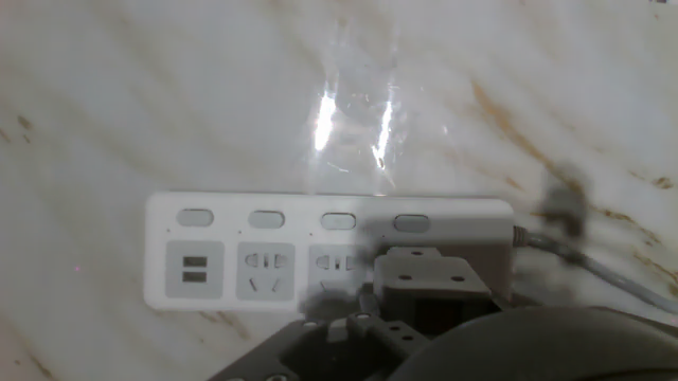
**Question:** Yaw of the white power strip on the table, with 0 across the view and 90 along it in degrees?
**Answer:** 0°.

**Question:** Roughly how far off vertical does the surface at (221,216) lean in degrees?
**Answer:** 89°.

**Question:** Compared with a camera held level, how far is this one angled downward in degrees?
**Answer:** 85°.

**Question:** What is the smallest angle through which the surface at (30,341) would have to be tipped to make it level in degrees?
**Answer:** 0°.

